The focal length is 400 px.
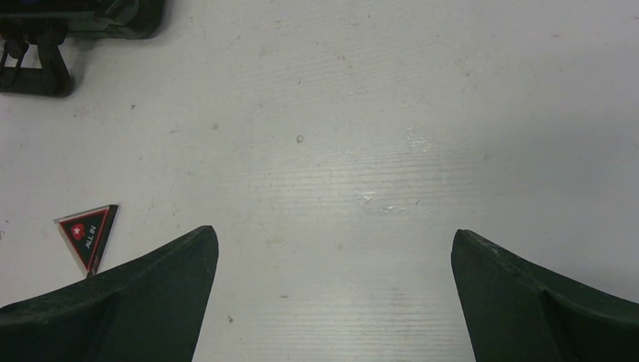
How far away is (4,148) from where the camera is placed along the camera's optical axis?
1.416 ft

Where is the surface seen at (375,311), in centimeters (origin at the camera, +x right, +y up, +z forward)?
(3.9, -9.1, 27.6)

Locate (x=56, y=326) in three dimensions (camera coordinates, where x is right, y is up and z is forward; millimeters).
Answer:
(-43, -24, 67)

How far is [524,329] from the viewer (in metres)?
0.088

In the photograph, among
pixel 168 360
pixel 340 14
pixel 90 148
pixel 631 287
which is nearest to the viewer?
pixel 168 360

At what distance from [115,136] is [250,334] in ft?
0.724

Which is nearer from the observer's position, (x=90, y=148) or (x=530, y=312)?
(x=530, y=312)

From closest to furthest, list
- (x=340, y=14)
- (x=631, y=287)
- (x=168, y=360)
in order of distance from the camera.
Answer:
(x=168, y=360) → (x=631, y=287) → (x=340, y=14)

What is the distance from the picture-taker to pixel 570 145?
24.3cm

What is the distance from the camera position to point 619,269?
0.226m

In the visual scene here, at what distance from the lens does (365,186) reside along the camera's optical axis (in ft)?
0.944

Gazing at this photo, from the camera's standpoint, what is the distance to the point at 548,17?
0.256m

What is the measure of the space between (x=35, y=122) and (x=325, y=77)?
314 mm

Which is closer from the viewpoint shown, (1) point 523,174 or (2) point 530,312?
(2) point 530,312

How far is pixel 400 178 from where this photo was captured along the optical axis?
0.917 feet

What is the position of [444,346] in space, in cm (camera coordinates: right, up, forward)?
(8.2, -10.9, 25.7)

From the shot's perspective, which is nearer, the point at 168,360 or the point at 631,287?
the point at 168,360

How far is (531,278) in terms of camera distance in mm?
91

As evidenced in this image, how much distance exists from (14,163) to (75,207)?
3.95 inches

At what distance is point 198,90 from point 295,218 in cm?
14.4

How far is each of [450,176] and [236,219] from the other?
168mm

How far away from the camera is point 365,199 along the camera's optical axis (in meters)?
0.287

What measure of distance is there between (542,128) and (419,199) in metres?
0.091
